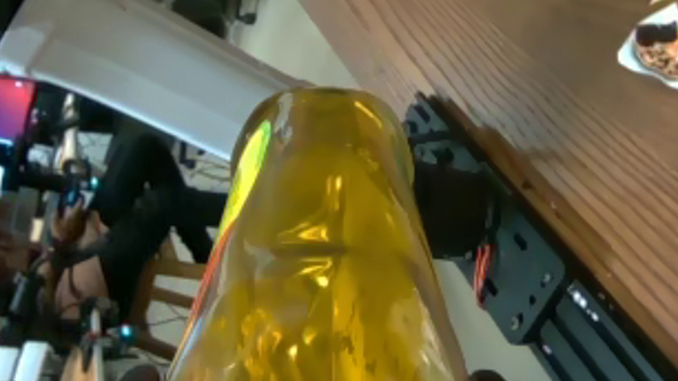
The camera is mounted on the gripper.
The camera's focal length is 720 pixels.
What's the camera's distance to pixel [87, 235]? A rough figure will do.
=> 79 inches.
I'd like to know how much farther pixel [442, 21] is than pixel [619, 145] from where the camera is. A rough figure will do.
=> 8 inches.
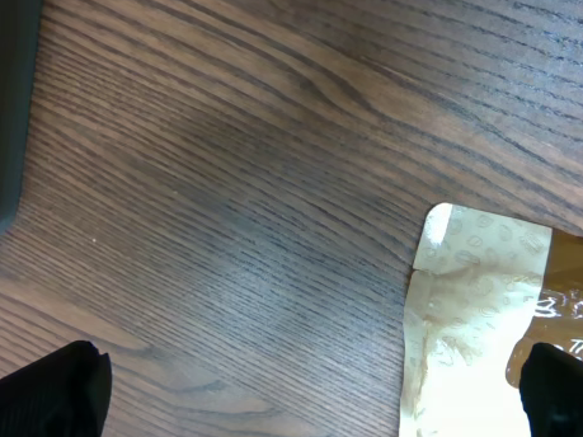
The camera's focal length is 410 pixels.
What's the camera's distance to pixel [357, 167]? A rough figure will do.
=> 6 inches.
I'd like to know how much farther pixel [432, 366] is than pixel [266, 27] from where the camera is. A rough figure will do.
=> 1 inch.
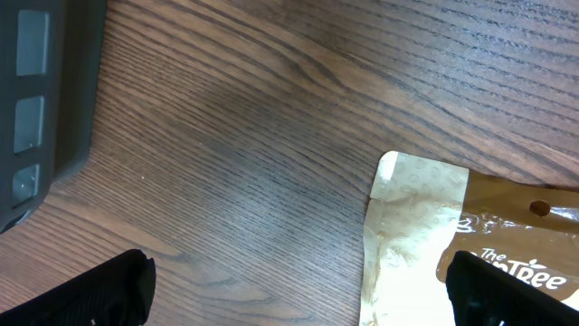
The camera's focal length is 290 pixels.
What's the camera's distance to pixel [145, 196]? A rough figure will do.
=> 8 inches.
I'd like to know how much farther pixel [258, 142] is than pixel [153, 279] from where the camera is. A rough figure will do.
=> 3 inches.
